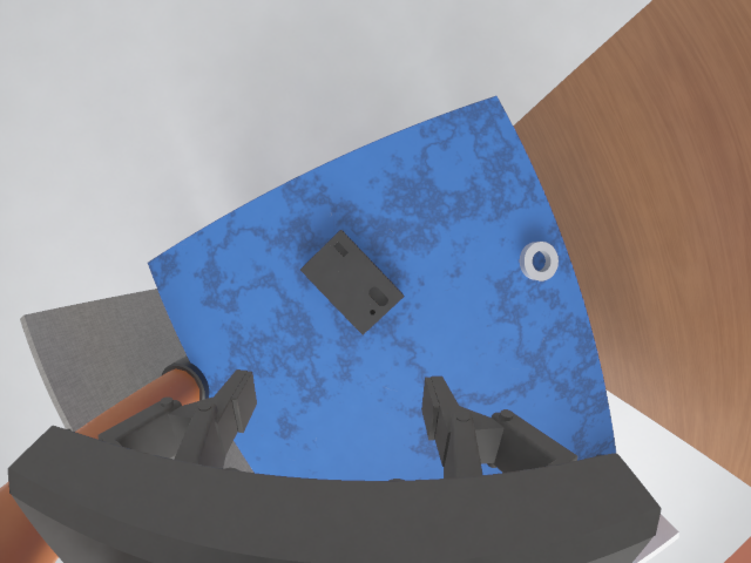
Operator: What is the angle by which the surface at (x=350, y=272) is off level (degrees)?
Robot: 0
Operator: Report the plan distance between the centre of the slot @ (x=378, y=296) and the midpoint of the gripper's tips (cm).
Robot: 1.6
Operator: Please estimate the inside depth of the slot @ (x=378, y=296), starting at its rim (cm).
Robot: 0.6
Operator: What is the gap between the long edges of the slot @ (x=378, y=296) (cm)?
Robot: 1.6
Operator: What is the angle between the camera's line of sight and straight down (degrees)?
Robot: 5
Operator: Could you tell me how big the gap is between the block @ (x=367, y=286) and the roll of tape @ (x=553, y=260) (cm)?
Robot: 18.2
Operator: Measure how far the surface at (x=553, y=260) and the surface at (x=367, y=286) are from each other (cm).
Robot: 27.7
